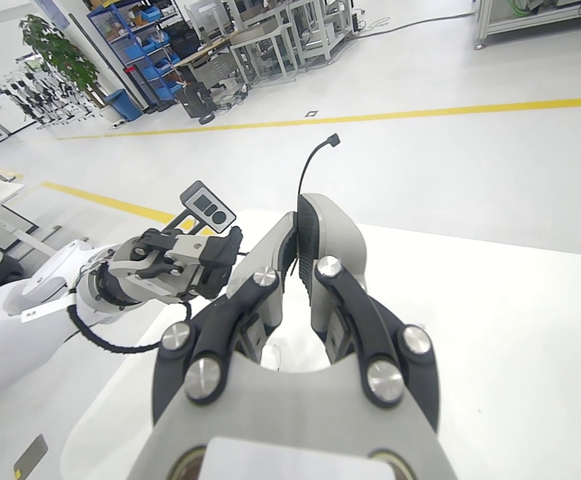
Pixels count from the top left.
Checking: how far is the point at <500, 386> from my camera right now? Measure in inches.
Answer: Around 12.7 in.
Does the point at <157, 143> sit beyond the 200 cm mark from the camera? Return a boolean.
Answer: true
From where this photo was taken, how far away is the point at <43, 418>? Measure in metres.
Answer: Around 1.363 m.
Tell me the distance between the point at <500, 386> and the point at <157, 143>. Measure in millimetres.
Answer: 4120 mm or so.
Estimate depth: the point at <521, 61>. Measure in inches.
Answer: The point at <521, 61> sits about 67.6 in away.
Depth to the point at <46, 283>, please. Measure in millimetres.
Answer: It's about 282 mm away.
